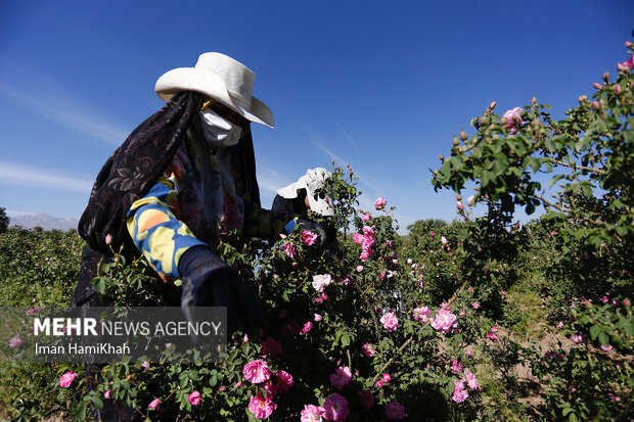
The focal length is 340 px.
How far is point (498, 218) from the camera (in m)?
1.05
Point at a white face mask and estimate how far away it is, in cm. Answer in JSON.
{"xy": [219, 130], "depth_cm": 110.0}
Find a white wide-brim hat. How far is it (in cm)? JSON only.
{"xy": [218, 86], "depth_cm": 105.3}
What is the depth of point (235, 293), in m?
0.66
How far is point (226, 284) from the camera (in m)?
0.65
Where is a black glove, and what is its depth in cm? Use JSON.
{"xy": [216, 287], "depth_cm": 63.6}
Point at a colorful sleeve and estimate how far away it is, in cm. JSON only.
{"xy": [160, 229], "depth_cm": 75.8}
